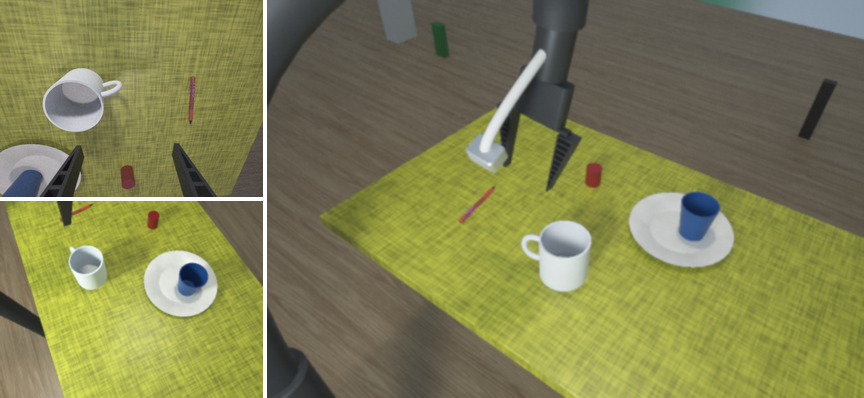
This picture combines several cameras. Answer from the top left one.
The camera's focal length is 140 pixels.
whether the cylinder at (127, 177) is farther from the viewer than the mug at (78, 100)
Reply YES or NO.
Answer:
YES
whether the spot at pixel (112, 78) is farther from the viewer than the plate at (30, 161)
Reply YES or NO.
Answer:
NO
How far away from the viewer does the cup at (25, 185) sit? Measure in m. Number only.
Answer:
0.314
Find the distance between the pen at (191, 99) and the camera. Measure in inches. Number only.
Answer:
13.2
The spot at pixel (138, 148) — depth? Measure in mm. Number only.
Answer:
383
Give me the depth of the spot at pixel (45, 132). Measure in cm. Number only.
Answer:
32.6
